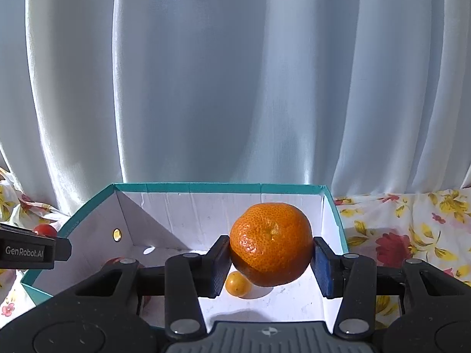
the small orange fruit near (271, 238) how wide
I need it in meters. 0.037
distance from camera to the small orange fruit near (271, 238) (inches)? 4.8
